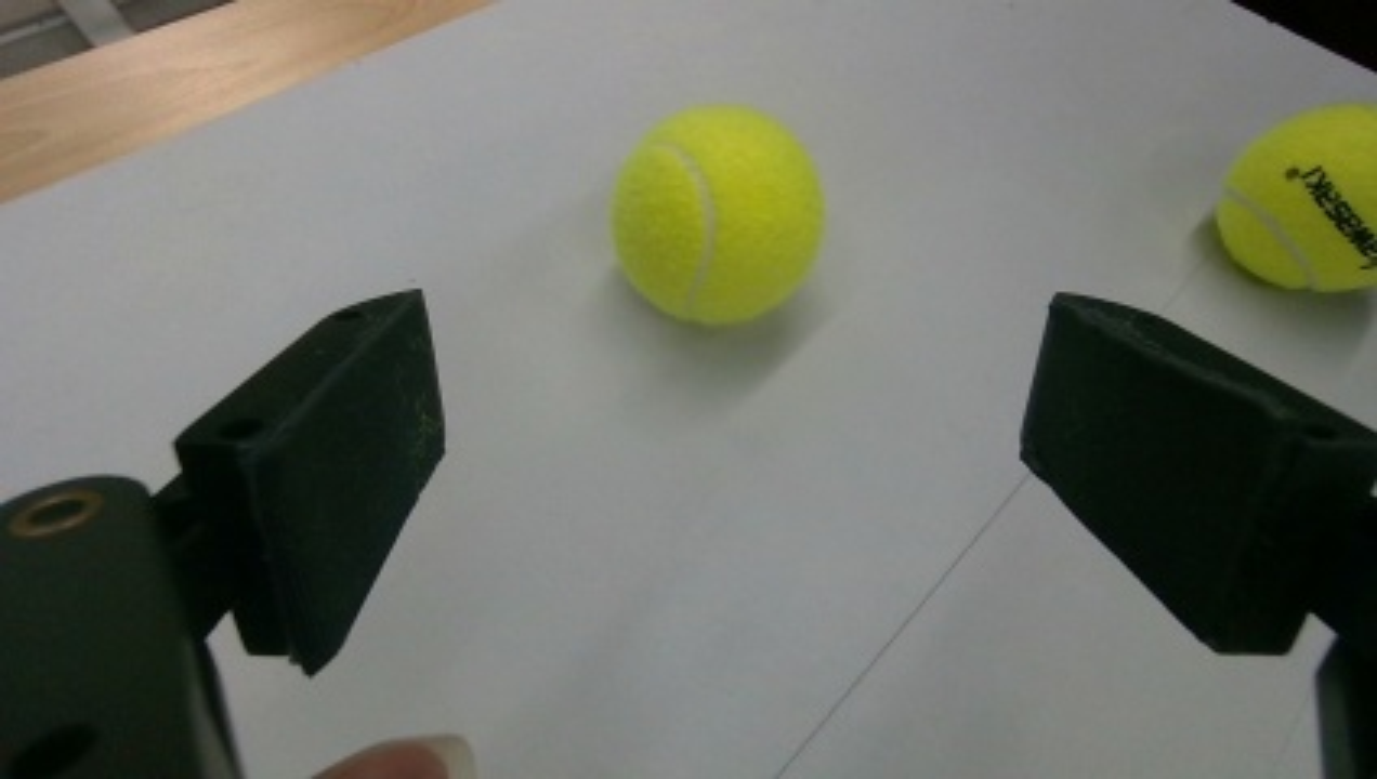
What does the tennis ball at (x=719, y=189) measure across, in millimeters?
roughly 62 millimeters
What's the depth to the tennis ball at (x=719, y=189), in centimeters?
Looks like 19.1 centimeters.
